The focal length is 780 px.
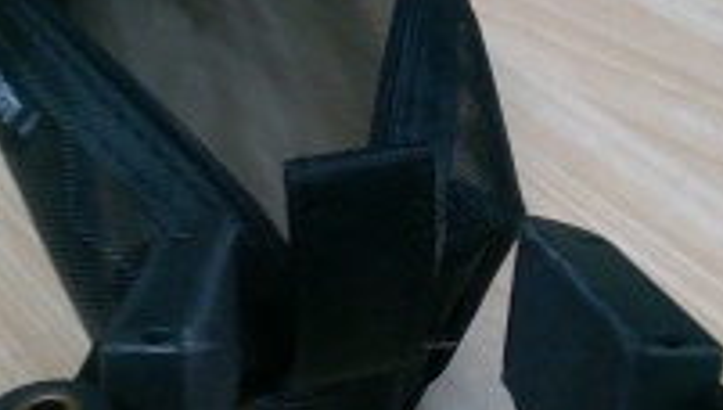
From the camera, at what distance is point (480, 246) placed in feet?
0.346

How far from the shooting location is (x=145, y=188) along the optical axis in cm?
9.4

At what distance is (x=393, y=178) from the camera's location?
3.97 inches

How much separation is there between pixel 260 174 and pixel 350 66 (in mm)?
51

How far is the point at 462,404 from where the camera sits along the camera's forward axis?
0.169 metres

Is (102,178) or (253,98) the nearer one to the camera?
(102,178)

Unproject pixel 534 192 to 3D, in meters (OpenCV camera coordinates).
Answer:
(0.046, -0.003, 0.214)

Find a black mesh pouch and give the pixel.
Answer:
[131, 160]

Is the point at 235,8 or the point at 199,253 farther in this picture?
the point at 235,8

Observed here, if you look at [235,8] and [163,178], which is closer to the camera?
[163,178]

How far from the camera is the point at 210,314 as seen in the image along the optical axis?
77 mm

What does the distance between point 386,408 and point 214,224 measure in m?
0.073

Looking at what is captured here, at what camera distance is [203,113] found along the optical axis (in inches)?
8.46

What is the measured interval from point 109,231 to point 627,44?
0.210m

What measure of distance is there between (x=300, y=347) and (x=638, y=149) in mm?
165

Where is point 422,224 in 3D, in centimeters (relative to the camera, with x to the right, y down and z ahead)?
(0.8, 0.3, 10.6)

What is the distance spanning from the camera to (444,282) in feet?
0.346

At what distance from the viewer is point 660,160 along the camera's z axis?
8.99 inches
